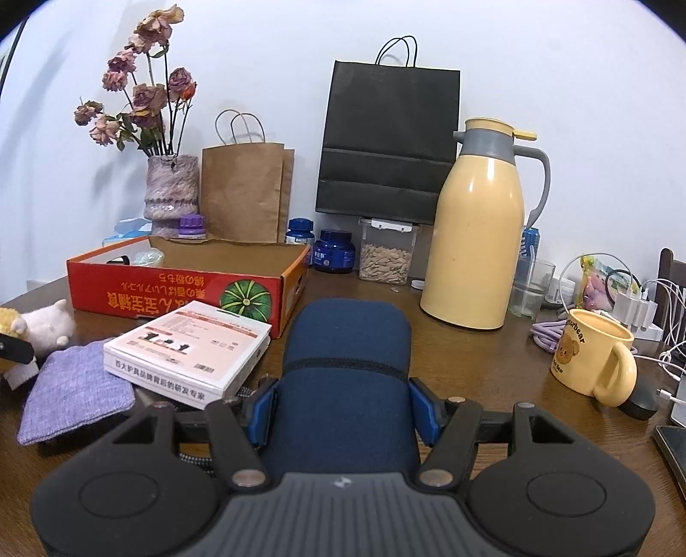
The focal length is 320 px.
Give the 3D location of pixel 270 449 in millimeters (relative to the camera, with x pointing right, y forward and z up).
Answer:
(-25, 101, -48)

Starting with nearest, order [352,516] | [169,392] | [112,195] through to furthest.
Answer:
[352,516] < [169,392] < [112,195]

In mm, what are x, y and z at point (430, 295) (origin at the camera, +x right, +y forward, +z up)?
(128, 461, 21)

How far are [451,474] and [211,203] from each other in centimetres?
70.9

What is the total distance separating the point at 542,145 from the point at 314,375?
779 mm

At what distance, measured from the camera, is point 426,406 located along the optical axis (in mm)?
104

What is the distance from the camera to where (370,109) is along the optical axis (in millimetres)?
510

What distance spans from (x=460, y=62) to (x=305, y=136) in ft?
1.341

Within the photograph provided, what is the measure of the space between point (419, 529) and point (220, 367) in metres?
0.182

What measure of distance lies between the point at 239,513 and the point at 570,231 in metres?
0.858

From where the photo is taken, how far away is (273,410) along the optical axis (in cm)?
11.6

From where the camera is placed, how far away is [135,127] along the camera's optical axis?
1.820ft

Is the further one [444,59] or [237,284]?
[444,59]

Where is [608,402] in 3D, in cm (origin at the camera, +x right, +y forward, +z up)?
(27.9, 23.8, -9.8)

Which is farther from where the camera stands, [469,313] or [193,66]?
[193,66]

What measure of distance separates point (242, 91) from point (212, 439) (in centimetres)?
78.3

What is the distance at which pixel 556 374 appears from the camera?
306 mm

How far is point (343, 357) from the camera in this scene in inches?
5.25

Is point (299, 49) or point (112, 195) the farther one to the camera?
point (112, 195)

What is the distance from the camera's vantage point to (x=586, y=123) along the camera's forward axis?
0.528 m

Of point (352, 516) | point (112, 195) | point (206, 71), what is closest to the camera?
point (352, 516)

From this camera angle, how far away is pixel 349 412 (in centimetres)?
10.9

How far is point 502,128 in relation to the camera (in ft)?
1.176
